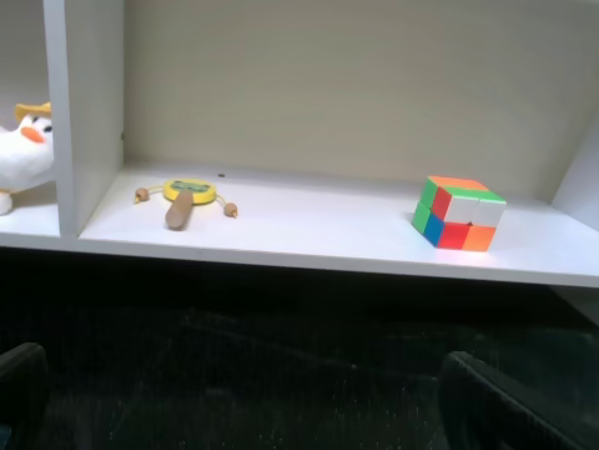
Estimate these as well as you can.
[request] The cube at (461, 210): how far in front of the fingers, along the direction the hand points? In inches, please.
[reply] Roughly 9.6 inches.
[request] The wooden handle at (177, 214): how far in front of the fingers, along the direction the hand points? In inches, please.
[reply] Roughly 9.0 inches.
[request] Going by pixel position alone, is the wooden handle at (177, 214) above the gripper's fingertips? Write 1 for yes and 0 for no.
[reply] 1.
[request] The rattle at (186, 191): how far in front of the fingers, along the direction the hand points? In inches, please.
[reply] Roughly 10.7 inches.
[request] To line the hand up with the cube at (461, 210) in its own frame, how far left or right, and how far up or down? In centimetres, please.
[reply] In the end effector's frame, pointing the fingers straight at the cube at (461, 210) calls for a shift of 18.1 centimetres to the right and 7.7 centimetres down.
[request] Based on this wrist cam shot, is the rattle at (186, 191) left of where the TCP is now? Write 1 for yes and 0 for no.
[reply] 1
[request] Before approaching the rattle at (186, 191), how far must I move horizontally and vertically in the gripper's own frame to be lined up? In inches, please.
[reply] Move 2.3 inches to the left and 2.9 inches down.
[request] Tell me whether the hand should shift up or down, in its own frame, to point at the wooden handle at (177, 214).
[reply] Move down.
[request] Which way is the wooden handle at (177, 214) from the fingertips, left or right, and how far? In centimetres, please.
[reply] Approximately 5.9 centimetres to the left.
